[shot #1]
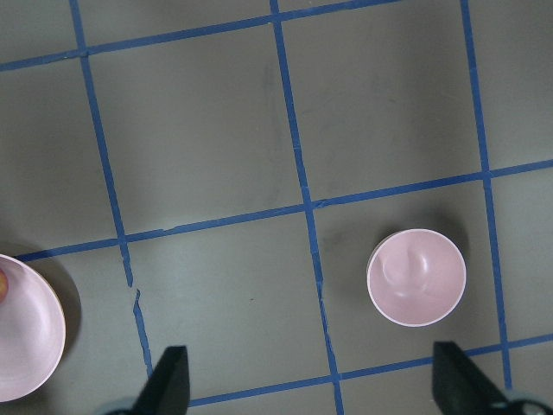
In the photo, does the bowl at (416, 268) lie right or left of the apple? Right.
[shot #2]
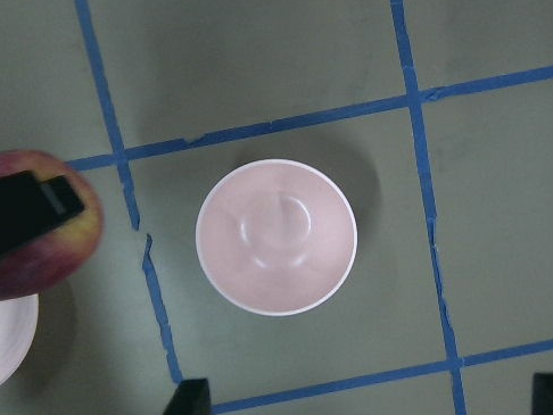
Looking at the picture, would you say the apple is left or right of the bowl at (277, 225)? Left.
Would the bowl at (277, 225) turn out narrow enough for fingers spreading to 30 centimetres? Yes.
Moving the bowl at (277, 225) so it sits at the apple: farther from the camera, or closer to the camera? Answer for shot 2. Closer.
